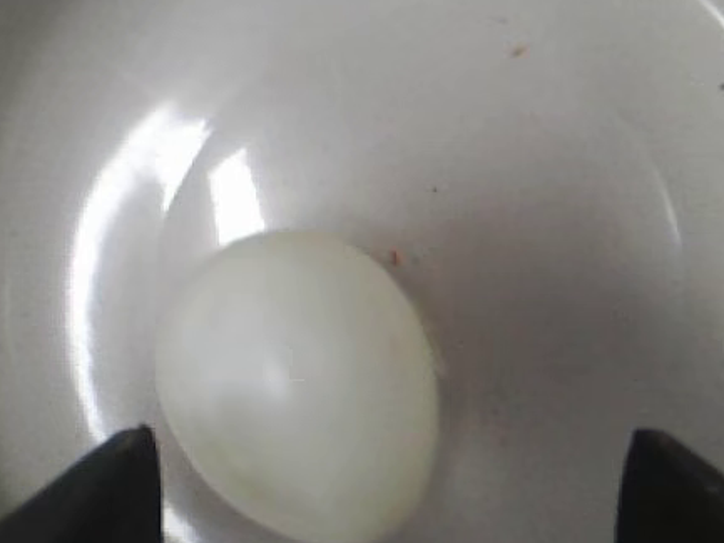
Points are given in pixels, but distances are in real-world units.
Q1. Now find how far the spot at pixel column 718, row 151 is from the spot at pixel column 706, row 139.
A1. 0.4 centimeters

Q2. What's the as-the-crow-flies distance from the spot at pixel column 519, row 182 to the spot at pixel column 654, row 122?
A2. 3.2 centimeters

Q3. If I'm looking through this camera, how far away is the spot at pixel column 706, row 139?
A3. 17.9 centimeters

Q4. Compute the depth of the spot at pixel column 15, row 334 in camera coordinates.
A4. 18.6 centimeters

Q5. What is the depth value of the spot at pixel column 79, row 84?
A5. 18.7 centimeters

